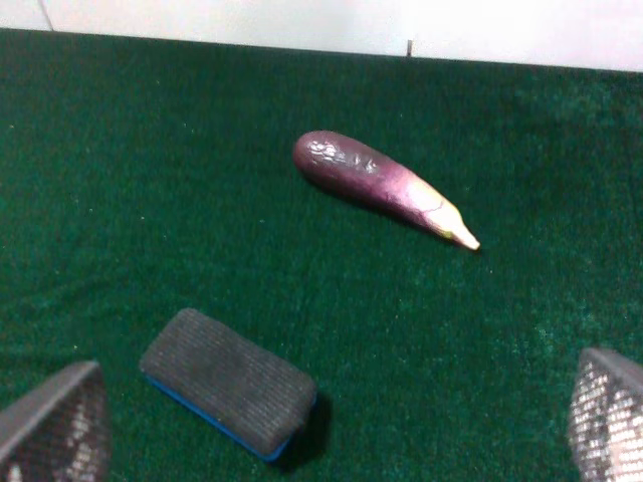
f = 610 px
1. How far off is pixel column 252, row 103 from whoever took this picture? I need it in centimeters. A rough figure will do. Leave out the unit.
60
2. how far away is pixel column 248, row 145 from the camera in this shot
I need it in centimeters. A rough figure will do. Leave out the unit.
57
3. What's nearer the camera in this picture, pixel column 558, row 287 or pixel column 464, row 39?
pixel column 558, row 287
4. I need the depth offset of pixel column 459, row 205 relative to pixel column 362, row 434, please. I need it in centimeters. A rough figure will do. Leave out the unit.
12
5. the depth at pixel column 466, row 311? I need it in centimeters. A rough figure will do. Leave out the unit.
45
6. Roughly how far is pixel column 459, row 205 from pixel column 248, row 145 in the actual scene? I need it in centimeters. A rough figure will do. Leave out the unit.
20
